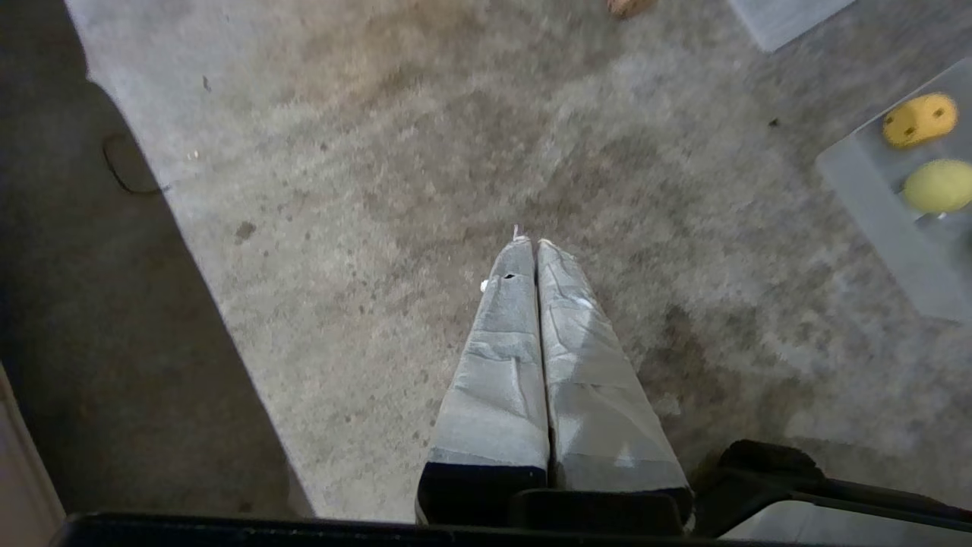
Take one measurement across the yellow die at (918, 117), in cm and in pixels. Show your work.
Real span ~ 5.4 cm
Edge pixels: (912, 99), (927, 141)
Span in pixels = sqrt((927 - 912)**2 + (141 - 99)**2) = 45 px
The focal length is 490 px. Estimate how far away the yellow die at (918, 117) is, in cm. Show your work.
Depth = focal length * real span / span in pixels = 490 * 5.4 / 45 = 58.8 cm
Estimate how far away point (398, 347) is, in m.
0.596
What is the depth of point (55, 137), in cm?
59.8
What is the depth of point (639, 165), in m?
0.625
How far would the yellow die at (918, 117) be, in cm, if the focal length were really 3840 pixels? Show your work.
Depth = focal length * real span / span in pixels = 3840 * 5.4 / 45 = 460.8 cm
